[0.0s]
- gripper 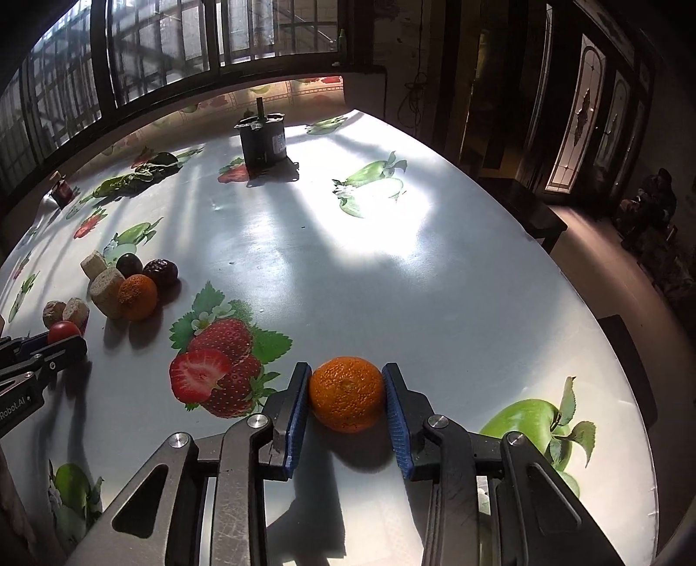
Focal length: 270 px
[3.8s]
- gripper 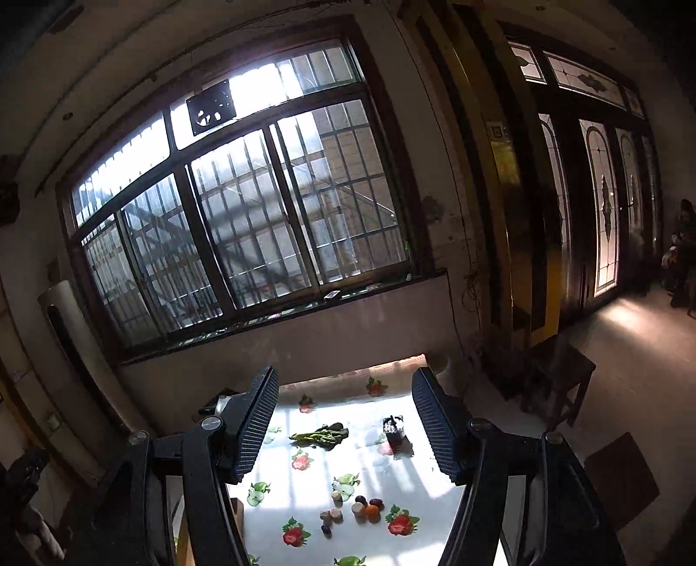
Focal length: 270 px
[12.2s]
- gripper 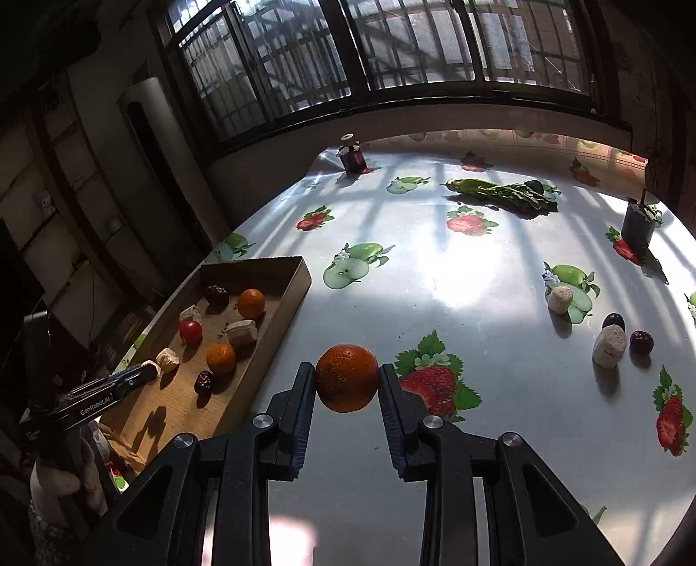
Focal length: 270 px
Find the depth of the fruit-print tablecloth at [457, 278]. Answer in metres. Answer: 0.268 meters
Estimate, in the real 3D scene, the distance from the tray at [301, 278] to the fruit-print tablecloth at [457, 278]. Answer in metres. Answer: 0.176 meters
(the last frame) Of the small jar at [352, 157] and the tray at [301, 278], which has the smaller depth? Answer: the tray
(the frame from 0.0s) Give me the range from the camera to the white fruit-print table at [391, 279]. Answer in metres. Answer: 0.166 meters
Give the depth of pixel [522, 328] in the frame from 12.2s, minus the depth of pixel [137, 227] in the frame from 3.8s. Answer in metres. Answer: -1.232 meters
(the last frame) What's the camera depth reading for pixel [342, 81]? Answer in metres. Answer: 1.076 meters
